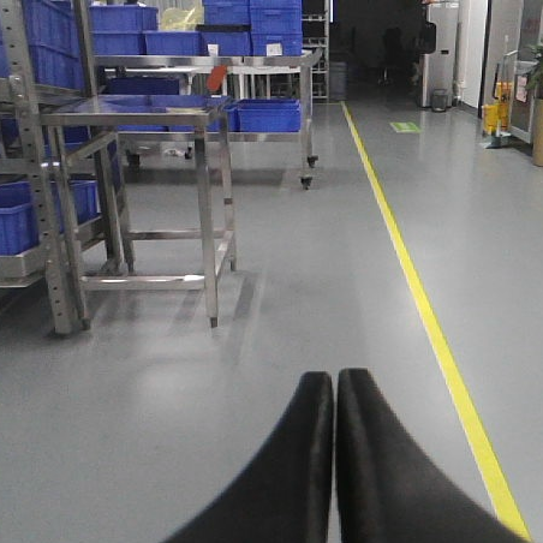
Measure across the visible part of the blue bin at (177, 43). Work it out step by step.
Physical size ≈ 36.2 cm
Opposite edges: (145, 43), (202, 43)
Size in the image = 202 − 145 = 57 px
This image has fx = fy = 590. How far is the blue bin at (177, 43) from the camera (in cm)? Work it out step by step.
Distance from the camera = focal length × physical size ÷ size in the image = 590 × 36.2 ÷ 57 = 374.7 cm
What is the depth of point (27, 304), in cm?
236.6
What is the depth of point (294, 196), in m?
3.905
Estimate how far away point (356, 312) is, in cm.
228.8
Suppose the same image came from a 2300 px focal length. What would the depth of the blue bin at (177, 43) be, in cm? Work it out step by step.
Distance from the camera = focal length × physical size ÷ size in the image = 2300 × 36.2 ÷ 57 = 1460.7 cm
